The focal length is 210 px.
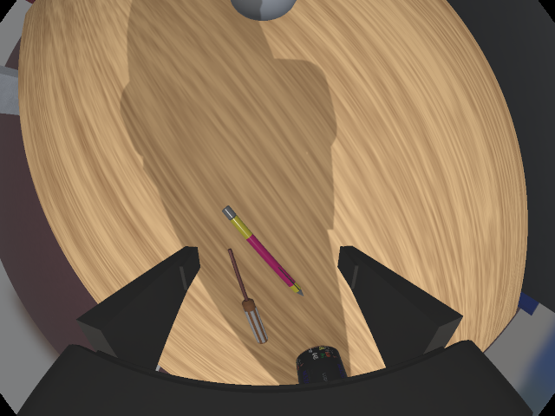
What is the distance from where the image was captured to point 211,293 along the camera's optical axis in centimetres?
18.1

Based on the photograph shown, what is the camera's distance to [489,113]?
0.505 ft

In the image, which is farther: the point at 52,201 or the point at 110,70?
the point at 52,201

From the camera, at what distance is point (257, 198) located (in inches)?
6.54

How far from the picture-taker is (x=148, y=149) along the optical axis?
0.154 metres

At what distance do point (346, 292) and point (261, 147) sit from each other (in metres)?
0.157

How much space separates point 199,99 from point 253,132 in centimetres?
5.7

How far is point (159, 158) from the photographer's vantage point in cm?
15.6

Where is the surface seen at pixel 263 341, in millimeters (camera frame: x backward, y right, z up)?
(-180, -14, -135)

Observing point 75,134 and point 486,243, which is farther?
point 486,243

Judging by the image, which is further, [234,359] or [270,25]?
[234,359]

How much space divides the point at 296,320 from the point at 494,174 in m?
0.324

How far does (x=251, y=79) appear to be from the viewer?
147 mm

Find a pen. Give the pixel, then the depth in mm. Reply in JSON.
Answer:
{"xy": [261, 250], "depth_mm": 166}

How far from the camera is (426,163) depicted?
16.5 cm

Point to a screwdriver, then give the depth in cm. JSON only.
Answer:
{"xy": [250, 308], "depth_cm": 17.2}

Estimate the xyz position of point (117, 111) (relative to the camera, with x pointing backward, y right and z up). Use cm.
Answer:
(-14.5, -15.6, 9.4)

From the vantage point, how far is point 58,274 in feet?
3.646

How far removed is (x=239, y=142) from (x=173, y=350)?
25.8cm
